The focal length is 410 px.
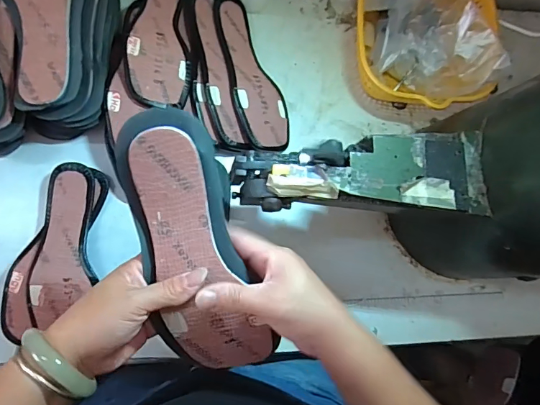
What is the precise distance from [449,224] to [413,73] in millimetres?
225

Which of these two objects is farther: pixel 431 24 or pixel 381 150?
pixel 431 24

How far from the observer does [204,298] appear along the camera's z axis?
0.307m

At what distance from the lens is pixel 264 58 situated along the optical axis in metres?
0.594

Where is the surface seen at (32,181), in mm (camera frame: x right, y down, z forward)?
(-302, -26, 505)

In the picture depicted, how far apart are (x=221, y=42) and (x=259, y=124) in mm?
122

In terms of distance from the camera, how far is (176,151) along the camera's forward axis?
0.304 meters

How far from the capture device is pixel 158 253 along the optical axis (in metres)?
0.329

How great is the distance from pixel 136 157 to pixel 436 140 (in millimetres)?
294

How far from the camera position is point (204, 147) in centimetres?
31.7

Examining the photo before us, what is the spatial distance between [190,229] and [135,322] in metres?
0.082

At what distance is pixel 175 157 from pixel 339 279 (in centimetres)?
34.3

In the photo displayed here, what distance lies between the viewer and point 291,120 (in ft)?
1.928

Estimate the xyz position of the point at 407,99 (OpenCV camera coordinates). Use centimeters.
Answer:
(18.0, -13.5, 54.9)

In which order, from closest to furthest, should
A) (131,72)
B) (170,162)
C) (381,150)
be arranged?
(170,162)
(381,150)
(131,72)

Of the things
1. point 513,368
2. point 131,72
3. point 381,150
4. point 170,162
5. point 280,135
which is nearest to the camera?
point 170,162

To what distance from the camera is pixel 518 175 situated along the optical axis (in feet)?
1.314

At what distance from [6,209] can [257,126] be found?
33.2cm

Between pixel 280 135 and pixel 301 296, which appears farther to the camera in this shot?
pixel 280 135

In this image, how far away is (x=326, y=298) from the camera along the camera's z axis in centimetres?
31.9

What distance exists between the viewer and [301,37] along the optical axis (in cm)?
61.4

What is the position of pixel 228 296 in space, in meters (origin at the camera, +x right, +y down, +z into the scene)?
(-0.032, 0.072, 0.310)

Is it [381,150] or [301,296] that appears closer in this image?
[301,296]
